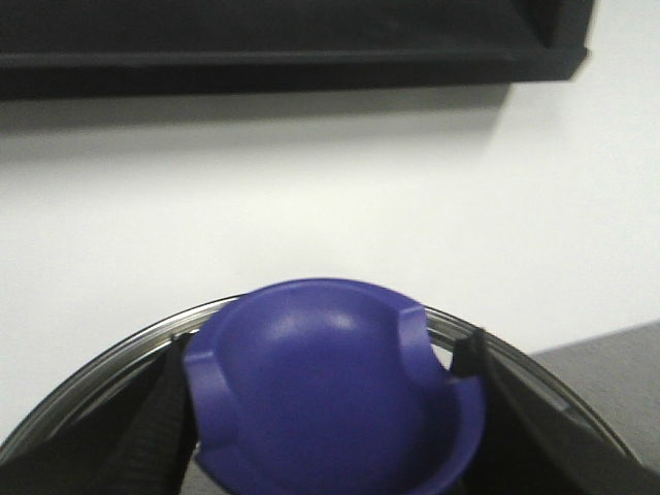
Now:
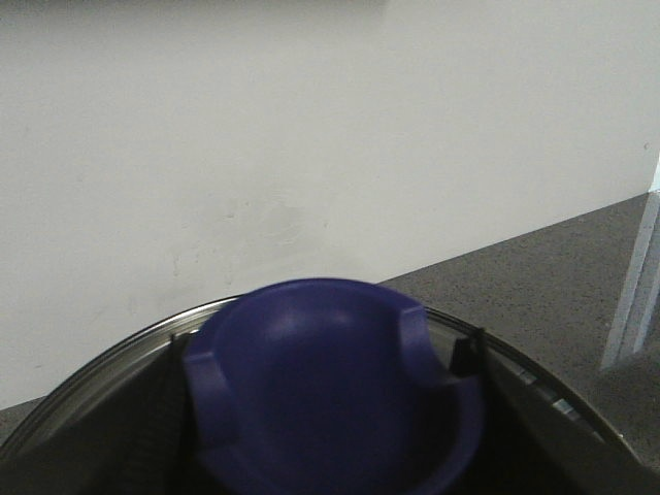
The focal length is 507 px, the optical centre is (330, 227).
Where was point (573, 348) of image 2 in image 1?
[645, 452]
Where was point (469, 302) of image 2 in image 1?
hidden
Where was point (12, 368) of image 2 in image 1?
hidden
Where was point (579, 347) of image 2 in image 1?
[650, 452]
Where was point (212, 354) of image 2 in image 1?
on the gripper
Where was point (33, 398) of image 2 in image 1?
hidden
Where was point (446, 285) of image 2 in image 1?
hidden
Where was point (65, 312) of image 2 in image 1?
hidden
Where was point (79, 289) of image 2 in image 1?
hidden
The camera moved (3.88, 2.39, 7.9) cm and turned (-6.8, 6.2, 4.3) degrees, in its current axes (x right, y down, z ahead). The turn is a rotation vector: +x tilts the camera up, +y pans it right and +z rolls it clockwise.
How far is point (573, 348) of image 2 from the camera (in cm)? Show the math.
Match in image 1: (645, 452)
Lens distortion: small
Corrected for the turn = (645, 452) rotated by (6.8, -6.2, -4.3) degrees = (575, 353)
Disparity in y = 353 - 348 = 5 px, too small to triangulate
Estimated depth ≈ 39.8 cm
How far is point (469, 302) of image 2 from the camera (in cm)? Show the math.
Match in image 1: hidden, so can't triangulate
Estimated depth ≈ 44.6 cm
